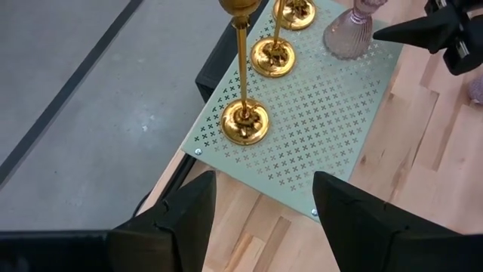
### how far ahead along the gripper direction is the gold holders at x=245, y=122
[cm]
21.7

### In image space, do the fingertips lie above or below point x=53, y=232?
above

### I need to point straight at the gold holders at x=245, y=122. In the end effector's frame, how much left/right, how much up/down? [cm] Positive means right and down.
[-0.8, 3.5]

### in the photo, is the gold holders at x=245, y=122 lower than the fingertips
no

